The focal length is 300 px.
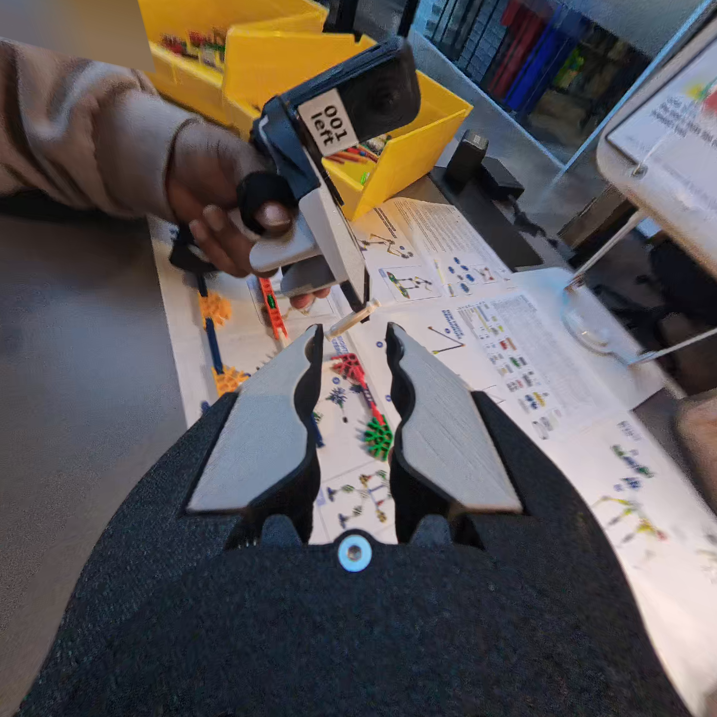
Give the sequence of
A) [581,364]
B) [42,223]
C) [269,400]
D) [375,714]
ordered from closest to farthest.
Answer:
1. [375,714]
2. [269,400]
3. [42,223]
4. [581,364]

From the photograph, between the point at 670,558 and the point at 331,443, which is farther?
the point at 670,558

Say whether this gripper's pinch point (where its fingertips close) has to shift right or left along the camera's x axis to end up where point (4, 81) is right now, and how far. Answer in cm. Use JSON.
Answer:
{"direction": "left", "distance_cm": 21.8}

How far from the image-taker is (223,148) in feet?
0.625

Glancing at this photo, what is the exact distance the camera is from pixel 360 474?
0.736 feet

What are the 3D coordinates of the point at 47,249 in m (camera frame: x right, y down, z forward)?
(-0.243, -0.085, 0.236)

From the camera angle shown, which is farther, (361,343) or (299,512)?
(361,343)

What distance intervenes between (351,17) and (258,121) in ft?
13.904

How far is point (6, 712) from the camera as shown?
4.91 inches

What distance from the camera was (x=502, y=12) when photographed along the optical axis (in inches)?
145.73

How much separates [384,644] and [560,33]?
5.394m

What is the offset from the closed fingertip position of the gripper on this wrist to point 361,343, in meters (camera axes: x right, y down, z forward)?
(0.003, 0.000, 0.135)

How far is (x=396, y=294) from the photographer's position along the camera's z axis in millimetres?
337

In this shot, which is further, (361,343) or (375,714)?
(361,343)

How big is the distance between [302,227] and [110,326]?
0.167 metres

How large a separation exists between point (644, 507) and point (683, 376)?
7.824 ft

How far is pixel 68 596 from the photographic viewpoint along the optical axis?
147 mm

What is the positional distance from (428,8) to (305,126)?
6.467 metres

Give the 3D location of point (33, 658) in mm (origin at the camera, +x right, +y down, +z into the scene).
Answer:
(-145, 133, 134)

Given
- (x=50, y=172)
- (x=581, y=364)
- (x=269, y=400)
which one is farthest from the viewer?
(x=581, y=364)

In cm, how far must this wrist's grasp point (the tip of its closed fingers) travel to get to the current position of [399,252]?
26.1

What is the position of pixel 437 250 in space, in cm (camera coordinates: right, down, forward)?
(10.7, -14.6, 40.5)

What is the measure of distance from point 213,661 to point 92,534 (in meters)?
0.180

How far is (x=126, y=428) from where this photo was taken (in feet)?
0.625

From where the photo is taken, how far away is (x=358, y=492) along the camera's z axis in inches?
8.56

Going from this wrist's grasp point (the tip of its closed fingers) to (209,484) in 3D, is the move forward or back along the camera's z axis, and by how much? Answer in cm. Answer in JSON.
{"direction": "back", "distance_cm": 8.6}

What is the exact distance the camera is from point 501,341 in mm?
356
